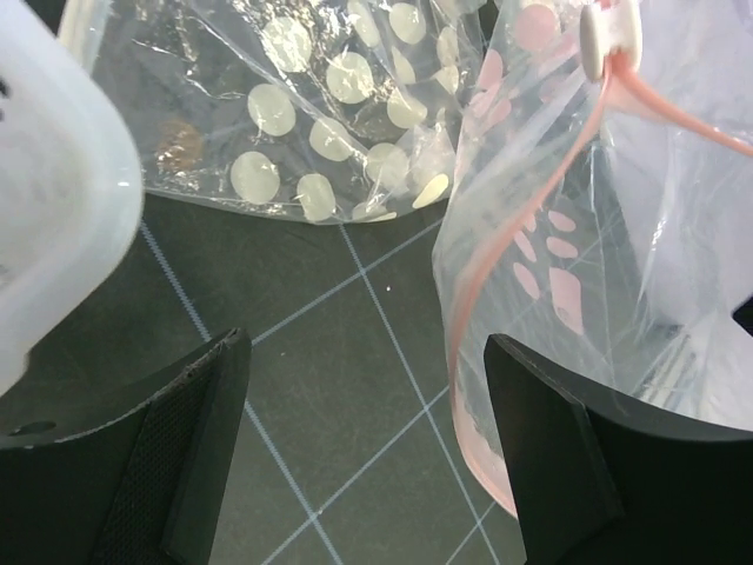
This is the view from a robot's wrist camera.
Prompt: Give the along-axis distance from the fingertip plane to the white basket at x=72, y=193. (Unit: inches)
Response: 0.7 inches in the pointing direction.

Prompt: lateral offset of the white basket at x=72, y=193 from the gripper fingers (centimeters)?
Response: 8.0 centimeters to the left to line up with the white basket at x=72, y=193.

